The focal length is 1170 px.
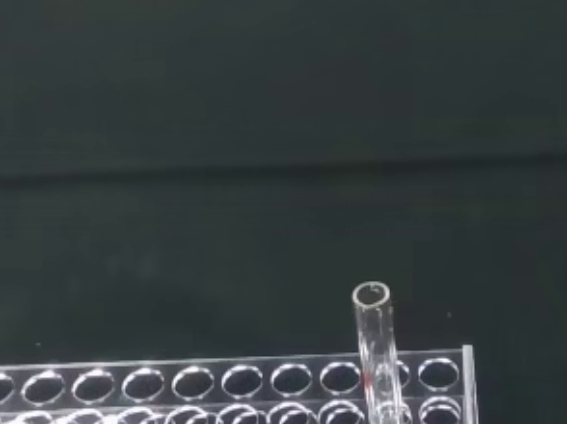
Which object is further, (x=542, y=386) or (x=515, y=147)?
(x=515, y=147)

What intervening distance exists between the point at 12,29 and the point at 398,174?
1.199 feet

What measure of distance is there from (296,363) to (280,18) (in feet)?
1.445

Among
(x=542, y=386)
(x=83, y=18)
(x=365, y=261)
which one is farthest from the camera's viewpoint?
(x=83, y=18)

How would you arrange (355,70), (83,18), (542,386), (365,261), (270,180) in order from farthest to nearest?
(83,18) > (355,70) > (270,180) > (365,261) > (542,386)

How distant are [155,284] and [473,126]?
10.03 inches

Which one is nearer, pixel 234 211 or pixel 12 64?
pixel 234 211

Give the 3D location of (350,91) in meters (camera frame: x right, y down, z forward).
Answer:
(0.049, -0.090, 0.875)

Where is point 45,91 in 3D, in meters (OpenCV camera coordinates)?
(-0.175, -0.090, 0.907)

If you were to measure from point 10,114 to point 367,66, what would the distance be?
26.3 centimetres

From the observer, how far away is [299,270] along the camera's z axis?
0.731 metres

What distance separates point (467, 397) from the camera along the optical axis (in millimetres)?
540

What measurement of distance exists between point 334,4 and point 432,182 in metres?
0.247

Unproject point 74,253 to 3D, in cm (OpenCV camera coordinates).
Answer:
(-13.1, 2.6, 76.5)

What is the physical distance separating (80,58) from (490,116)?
1.066 feet

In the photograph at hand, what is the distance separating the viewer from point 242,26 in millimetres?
959

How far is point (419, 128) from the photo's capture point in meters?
0.832

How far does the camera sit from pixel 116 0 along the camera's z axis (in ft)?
3.293

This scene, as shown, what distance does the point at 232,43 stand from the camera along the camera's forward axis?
3.083 ft

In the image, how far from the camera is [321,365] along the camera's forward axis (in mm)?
585

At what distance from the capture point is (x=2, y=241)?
30.70 inches

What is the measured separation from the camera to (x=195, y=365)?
587mm

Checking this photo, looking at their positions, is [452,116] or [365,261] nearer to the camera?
[365,261]
